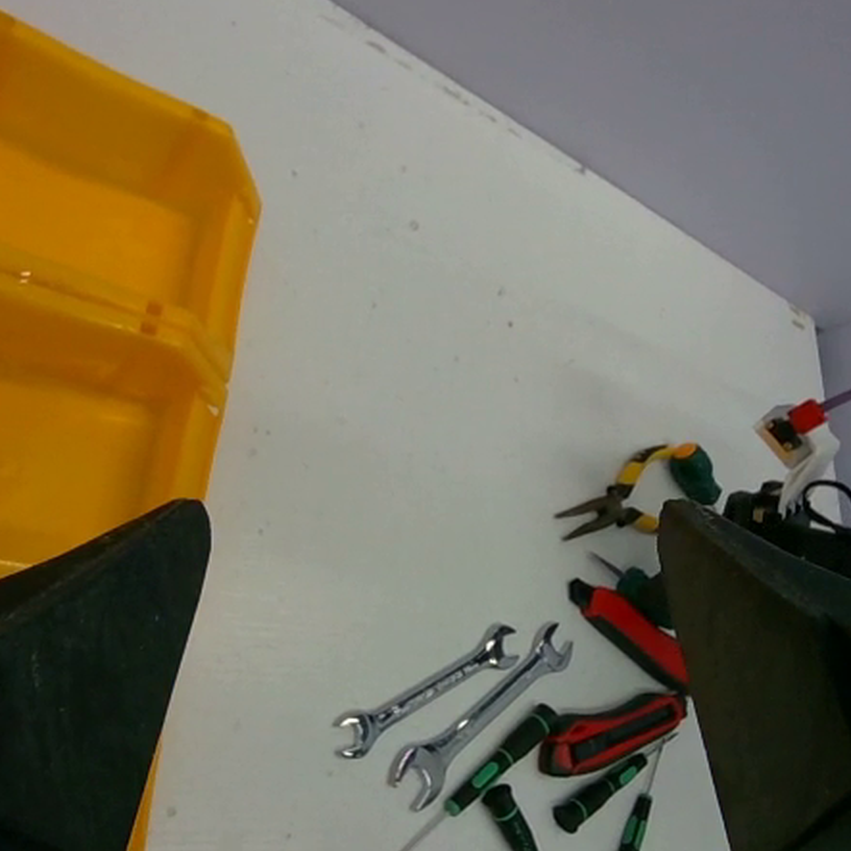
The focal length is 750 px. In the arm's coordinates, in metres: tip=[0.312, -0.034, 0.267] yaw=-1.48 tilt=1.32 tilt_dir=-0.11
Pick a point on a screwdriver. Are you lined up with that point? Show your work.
Screwdriver: at (534, 729)
Where the gripper would land, going straight down: (81, 628)
Error right in the picture ≈ 0.282 m
Error up in the picture ≈ -0.046 m
Picture right, in the arm's axes = (cos(yaw), sin(yaw)) = (cos(-1.48), sin(-1.48)) = (0.091, -0.996)
Picture up, in the arm's axes = (-sin(yaw), cos(yaw)) = (0.996, 0.091)
Move = error right * picture right + error up * picture up = 0.282 * (0.091, -0.996) + (-0.046) * (0.996, 0.091) = (-0.020, -0.285) m
New position = tip + move = (0.312, -0.034) + (-0.020, -0.285) = (0.292, -0.319) m
Length of the move = sqrt((-0.020)^2 + (-0.285)^2) = 0.286 m
Lined up (within 0.02 m)? 0.286 >= 0.02, so no
